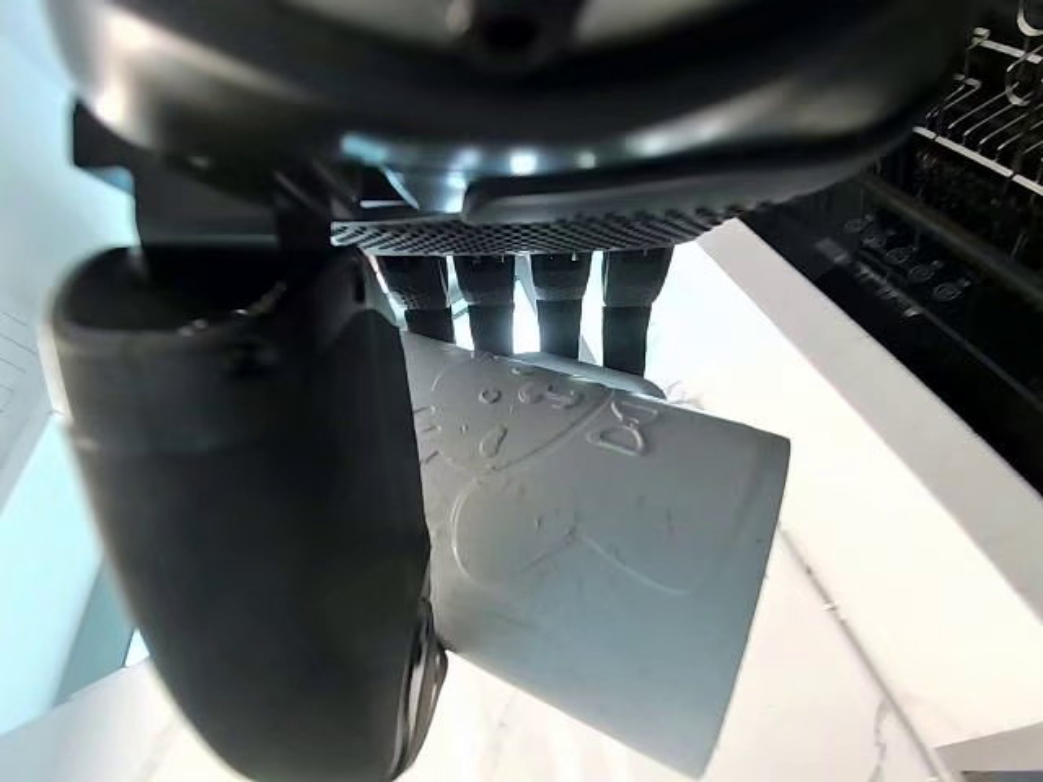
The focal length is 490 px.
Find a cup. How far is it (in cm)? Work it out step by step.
Pixel: (607, 546)
Opposite edges: (513, 683), (612, 386)
Size in the image = √((612 − 513)² + (683 − 386)²) = 313 px
True size ≈ 5.8 cm
Depth = focal length × true size ÷ size in the image = 490 × 5.8 ÷ 313 = 9.1 cm
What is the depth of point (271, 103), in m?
0.04
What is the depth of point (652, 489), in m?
0.09
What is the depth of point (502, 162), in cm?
4.8
